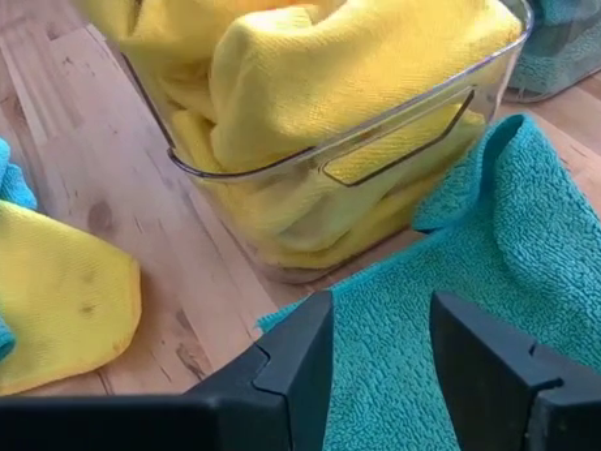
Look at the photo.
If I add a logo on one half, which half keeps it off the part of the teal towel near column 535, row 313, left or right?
left
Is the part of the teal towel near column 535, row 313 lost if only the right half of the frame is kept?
no
